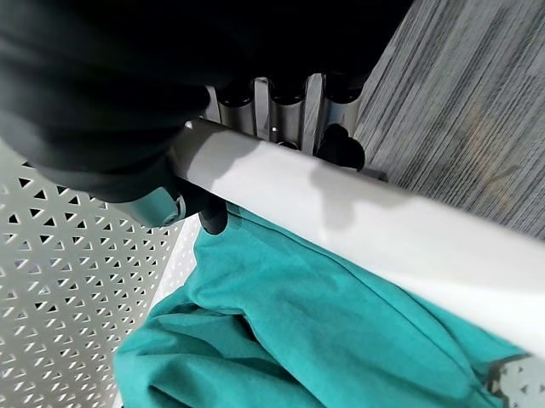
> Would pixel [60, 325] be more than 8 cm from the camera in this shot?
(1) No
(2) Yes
2
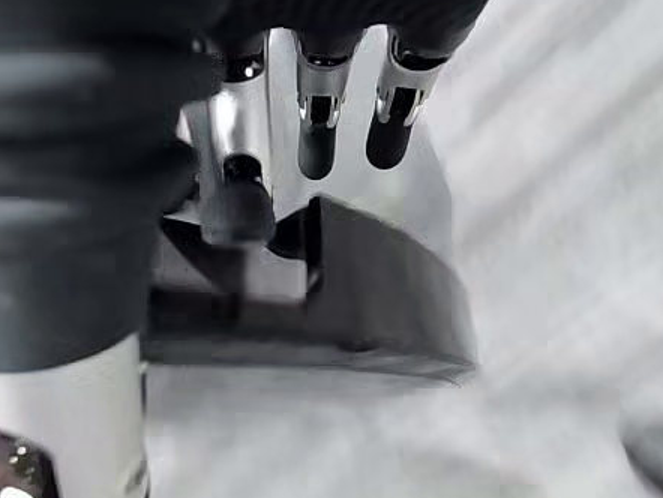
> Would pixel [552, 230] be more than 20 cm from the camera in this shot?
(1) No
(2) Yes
2
